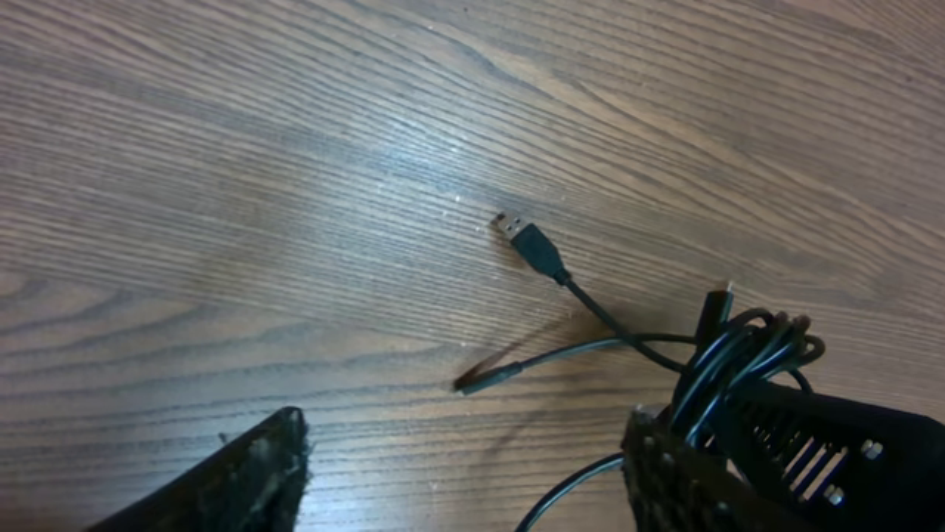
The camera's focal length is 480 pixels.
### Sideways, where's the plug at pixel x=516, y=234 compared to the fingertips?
The left/right displacement of the plug at pixel x=516, y=234 relative to the tool tip is 2.4 cm right.

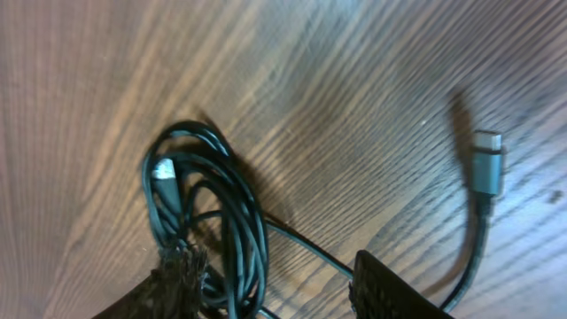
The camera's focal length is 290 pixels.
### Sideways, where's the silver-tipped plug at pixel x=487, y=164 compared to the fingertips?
The left/right displacement of the silver-tipped plug at pixel x=487, y=164 relative to the tool tip is 8.1 cm right.

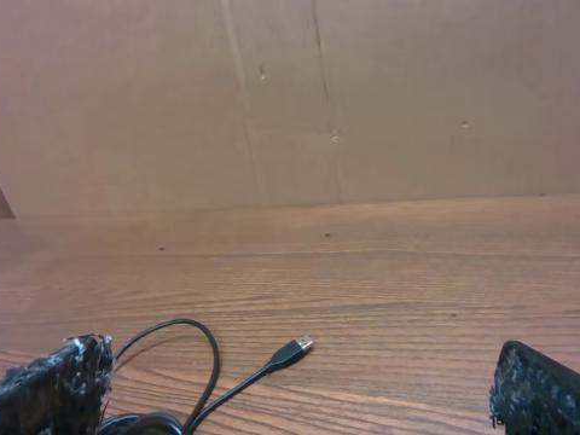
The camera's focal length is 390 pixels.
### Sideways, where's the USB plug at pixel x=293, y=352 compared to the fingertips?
The left/right displacement of the USB plug at pixel x=293, y=352 relative to the tool tip is 1.4 cm left.

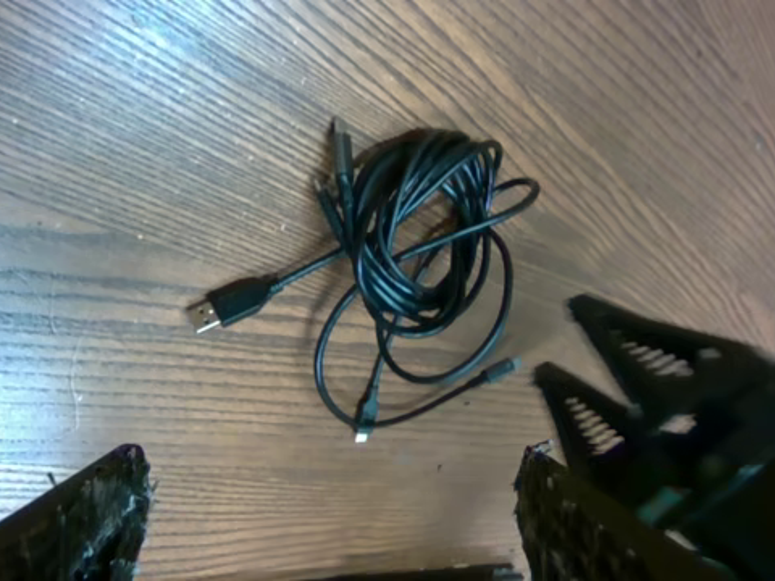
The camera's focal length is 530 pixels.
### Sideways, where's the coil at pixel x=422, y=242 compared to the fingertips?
The left/right displacement of the coil at pixel x=422, y=242 relative to the tool tip is 4.6 cm right.

